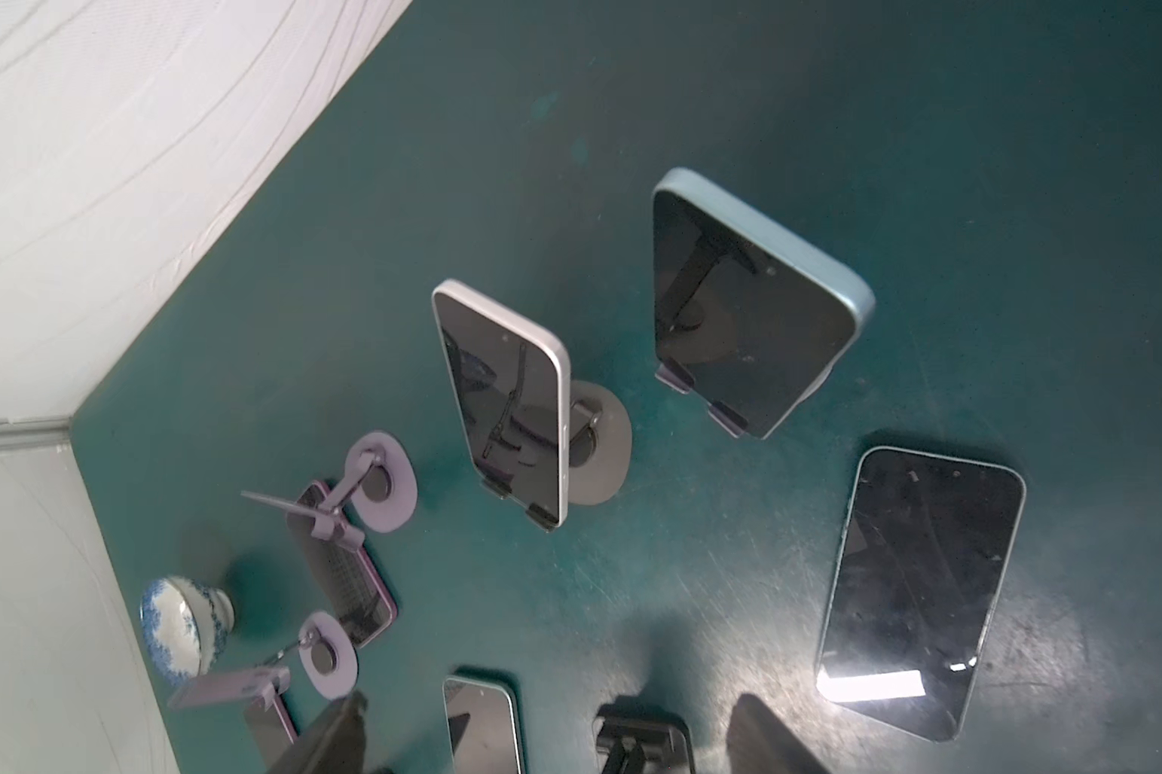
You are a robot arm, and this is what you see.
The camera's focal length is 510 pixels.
**Which way should the camera turn, right or left, for the phone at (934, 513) to leave the frame before whatever is at the centre of the current view does?**
Left.

**If the photo were rotated 180 degrees, which side would the blue-and-white bowl at (185, 610) end up on, right or left?**
Right.

